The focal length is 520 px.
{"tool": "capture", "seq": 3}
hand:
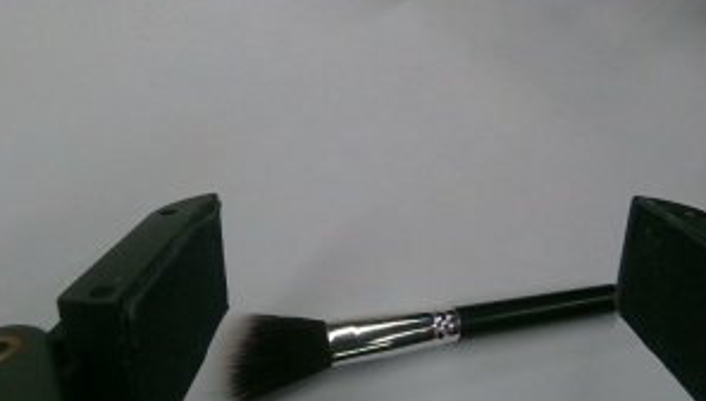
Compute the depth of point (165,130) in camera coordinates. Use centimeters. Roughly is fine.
It's about 21 cm away.
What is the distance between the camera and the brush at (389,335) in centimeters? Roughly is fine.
About 17 cm.
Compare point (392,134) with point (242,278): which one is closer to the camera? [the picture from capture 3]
Pretty sure it's point (242,278).
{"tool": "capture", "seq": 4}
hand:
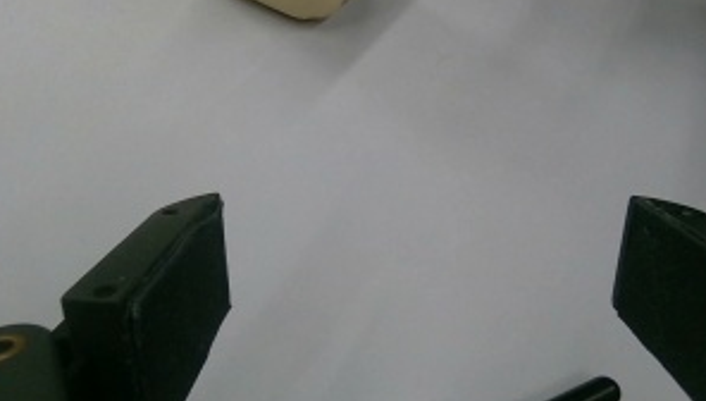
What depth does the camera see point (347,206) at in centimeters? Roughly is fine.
Approximately 23 cm.
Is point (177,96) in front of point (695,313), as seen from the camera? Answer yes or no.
No.
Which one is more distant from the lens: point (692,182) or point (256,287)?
Point (692,182) is farther.
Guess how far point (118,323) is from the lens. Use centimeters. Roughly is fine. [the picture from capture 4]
I'd estimate 7 cm.
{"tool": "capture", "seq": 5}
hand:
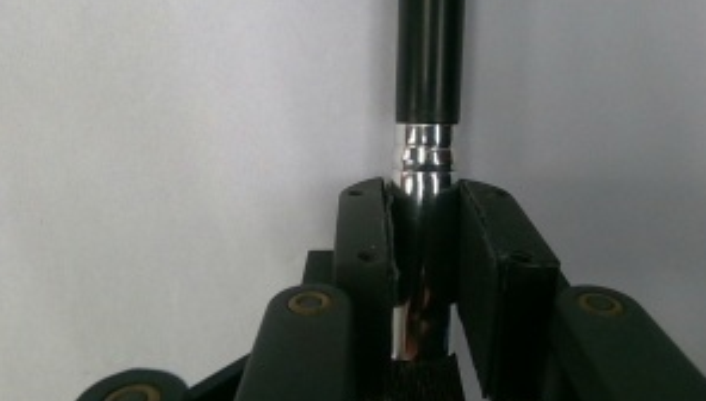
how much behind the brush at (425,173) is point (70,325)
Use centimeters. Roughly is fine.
Point (70,325) is farther by 3 cm.
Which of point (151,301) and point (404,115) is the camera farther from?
I'd go with point (151,301).
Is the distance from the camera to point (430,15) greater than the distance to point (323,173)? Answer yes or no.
No.
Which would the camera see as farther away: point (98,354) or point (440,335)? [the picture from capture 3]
Point (440,335) is more distant.
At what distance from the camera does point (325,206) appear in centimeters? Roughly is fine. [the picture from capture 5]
Point (325,206) sits about 11 cm away.
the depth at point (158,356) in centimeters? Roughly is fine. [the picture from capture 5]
Point (158,356) sits about 11 cm away.
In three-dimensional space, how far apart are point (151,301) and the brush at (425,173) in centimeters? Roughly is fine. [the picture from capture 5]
Roughly 7 cm.
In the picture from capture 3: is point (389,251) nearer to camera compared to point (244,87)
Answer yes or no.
Yes.
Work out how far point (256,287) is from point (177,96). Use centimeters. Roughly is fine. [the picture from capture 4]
Roughly 11 cm.
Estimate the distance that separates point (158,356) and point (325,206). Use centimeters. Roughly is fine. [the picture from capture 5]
I get 5 cm.
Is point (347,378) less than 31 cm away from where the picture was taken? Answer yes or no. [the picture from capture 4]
Yes.
